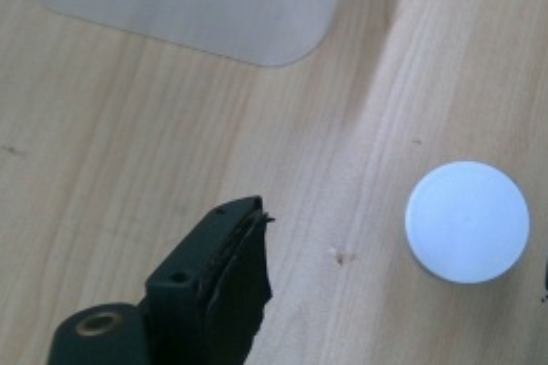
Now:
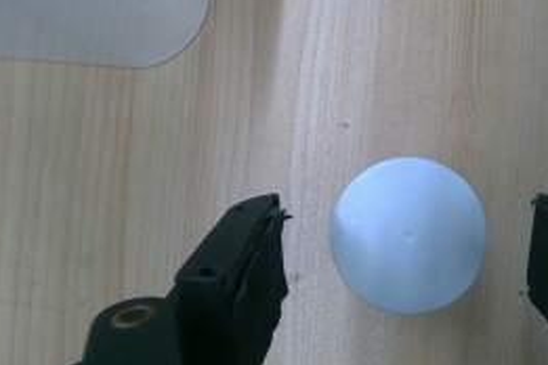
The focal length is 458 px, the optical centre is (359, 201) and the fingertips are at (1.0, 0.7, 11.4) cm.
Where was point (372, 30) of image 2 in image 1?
[454, 73]
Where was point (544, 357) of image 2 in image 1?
out of view
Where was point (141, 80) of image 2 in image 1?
[261, 76]
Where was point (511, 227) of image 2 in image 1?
[542, 234]
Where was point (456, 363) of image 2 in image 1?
[474, 358]
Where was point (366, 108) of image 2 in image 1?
[438, 132]
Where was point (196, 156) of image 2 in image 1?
[291, 143]
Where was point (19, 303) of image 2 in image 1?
[119, 232]
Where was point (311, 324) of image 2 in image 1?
[357, 299]
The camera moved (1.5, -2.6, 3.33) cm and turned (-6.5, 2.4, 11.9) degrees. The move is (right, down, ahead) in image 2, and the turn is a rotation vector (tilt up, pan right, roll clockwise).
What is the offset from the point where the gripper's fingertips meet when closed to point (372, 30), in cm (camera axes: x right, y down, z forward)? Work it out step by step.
In image 1: (454, 73)
Lens distortion: small
Without the rotation = (454, 73) rotated by (6.5, -2.4, -11.9) degrees = (403, 1)
Disparity in x = 403 - 372 = 31 px
Pixels from centre = 403 - 359 = 44 px
Depth = (focal length * move right - pixels from centre * move ahead) / disparity = (458 * 1.5 - 44 * 3.33) / 31 = (687 - 146.52) / 31 = 540.48 / 31 = 17.4 cm
Right of the camera = (x - centre x) * depth / focal length = (372 - 359) * 17.4 / 458 = 0.5 cm
Down from the camera = (y - centre y) * depth / focal length = (30 - 201) * 17.4 / 458 = -6.5 cm
Offset = (right, down, depth) - fingertips = (0.5, -6.5, 17.4) - (1.0, 0.7, 11.4) = (-0.5, -7.2, 6.0) cm
Between the fingers? no
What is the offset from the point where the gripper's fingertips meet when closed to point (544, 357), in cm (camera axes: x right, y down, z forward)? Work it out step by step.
In image 1: out of view, so can't triangulate
Estimated depth ≈ 16.4 cm
Right of the camera = (x - centre x) * depth / focal length = (544 - 359) * 16.4 / 458 = 6.6 cm
Down from the camera = (y - centre y) * depth / focal length = (357 - 201) * 16.4 / 458 = 5.6 cm
Offset = (right, down, depth) - fingertips = (6.6, 5.6, 16.4) - (1.0, 0.7, 11.4) = (5.6, 4.9, 5.0) cm
Between the fingers? no
